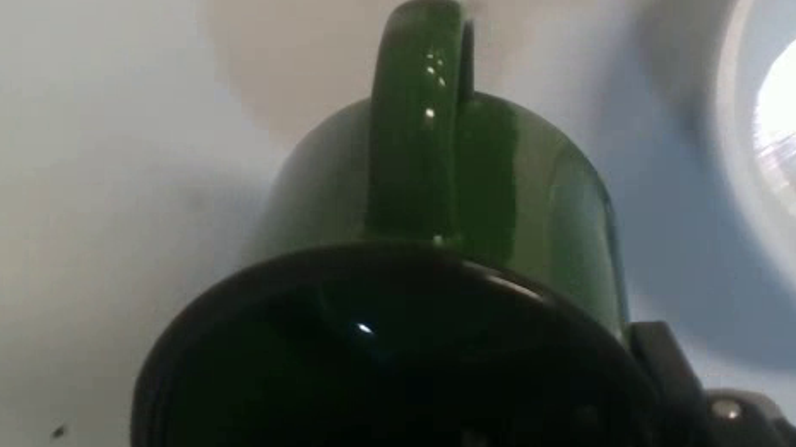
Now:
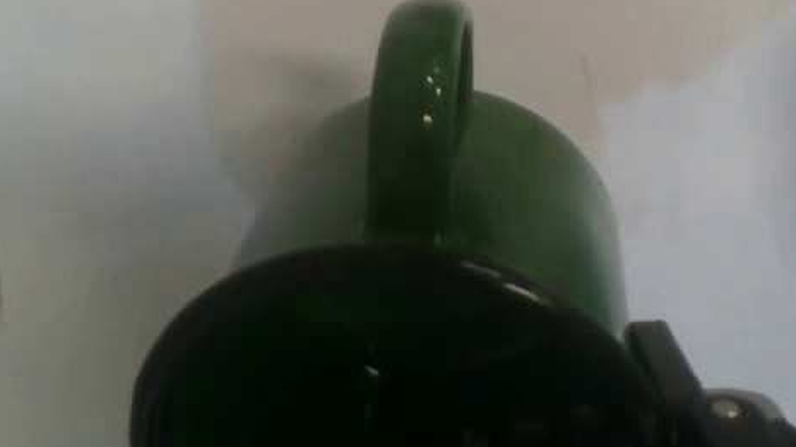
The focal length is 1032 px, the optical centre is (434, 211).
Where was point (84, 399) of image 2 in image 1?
[24, 385]
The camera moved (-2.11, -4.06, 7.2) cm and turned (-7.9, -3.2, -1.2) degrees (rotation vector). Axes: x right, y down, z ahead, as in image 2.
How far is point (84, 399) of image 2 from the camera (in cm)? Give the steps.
Match in image 1: (24, 385)
Lens distortion: small
With the camera's turn undone = (24, 385) rotated by (7.9, 3.2, 1.2) degrees = (92, 231)
Disparity in y = 231 − 399 = -168 px
Pixels from centre = 231 − 211 = 20 px
Depth = (focal length × move down − pixels from centre × move ahead) ÷ disparity = (1032 × (-4.06) − 20 × 7.2) ÷ (-168) = (-4189.92 − 144) ÷ (-168) = -4333.92 ÷ (-168) = 25.8 cm
